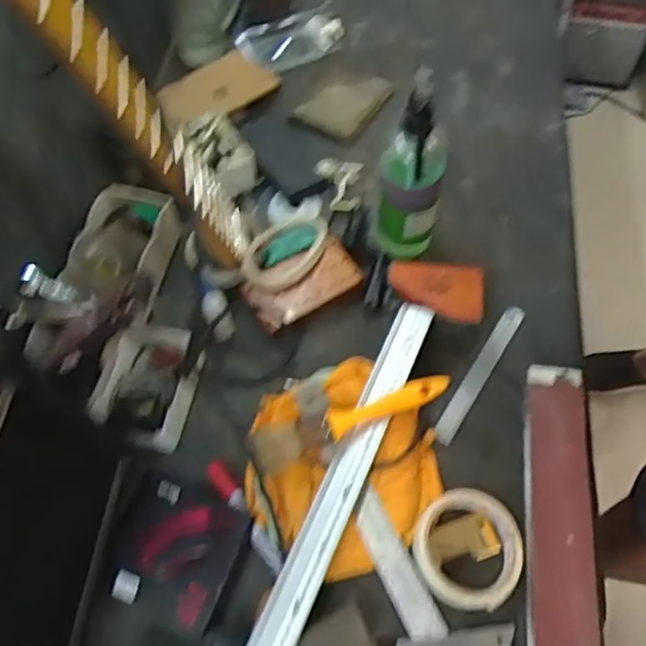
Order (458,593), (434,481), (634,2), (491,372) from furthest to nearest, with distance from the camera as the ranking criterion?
1. (634,2)
2. (491,372)
3. (434,481)
4. (458,593)

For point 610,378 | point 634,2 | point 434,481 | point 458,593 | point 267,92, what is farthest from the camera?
point 634,2

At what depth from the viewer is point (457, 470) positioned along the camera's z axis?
0.562 meters

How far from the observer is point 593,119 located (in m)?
1.834

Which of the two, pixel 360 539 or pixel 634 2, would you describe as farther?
pixel 634 2

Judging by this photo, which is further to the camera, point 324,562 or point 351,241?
point 351,241

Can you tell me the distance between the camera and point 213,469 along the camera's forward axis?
1.865 ft

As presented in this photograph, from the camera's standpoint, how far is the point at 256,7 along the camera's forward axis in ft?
2.978

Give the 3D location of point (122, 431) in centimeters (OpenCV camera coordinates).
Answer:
(-19.7, 10.7, 56.5)

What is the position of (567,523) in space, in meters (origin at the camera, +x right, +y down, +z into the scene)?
(0.233, 0.191, 0.546)

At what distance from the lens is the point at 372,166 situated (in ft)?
2.404

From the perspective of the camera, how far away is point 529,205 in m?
0.696

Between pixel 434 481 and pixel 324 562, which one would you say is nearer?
pixel 324 562

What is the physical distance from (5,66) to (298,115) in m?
0.373

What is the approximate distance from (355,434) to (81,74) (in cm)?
36.2

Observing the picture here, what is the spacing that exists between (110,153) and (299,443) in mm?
430

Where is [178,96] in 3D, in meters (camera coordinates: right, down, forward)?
(-0.193, -0.301, 0.764)

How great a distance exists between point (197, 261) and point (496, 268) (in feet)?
1.116

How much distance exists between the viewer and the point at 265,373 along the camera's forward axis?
2.052 ft

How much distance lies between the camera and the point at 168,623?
49.0cm

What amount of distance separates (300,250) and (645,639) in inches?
42.70

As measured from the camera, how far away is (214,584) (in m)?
0.497

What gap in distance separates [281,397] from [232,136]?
14.88 inches
